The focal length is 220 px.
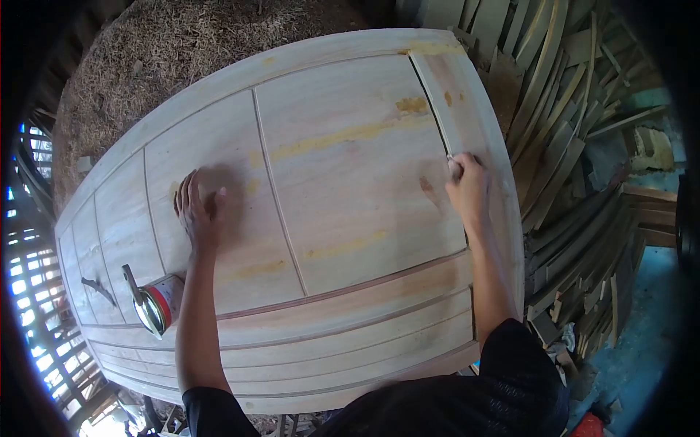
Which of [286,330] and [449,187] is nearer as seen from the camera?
[449,187]

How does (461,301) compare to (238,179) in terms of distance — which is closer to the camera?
(238,179)

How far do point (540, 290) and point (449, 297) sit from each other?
1.650 m

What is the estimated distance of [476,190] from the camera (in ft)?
1.117

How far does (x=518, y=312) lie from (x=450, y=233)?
0.341 meters

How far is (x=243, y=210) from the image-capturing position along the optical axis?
387 millimetres

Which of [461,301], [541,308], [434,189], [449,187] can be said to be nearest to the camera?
[449,187]

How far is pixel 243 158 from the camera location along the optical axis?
378 mm

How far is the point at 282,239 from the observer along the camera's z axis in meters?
0.402

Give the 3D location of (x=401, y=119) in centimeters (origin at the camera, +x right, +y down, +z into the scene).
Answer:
(9.4, -20.7, 39.9)

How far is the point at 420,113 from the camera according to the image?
0.398m

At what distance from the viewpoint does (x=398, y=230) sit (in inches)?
16.21

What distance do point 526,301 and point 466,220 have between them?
1.618 m

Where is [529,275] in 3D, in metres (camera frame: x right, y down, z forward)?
(1.426, 0.404, 1.369)

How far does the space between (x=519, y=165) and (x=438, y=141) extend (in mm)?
1025

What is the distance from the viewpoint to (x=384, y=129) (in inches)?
15.63

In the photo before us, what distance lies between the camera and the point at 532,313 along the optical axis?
121.9 cm

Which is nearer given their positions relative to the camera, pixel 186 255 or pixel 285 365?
pixel 186 255

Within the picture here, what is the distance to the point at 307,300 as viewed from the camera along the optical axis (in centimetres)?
40.9

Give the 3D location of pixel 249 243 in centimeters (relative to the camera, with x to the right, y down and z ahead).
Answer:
(-19.8, 3.5, 39.4)

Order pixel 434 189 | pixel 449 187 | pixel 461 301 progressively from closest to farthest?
pixel 449 187 < pixel 434 189 < pixel 461 301

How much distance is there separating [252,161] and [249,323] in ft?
1.094

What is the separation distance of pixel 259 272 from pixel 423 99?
19.00 inches
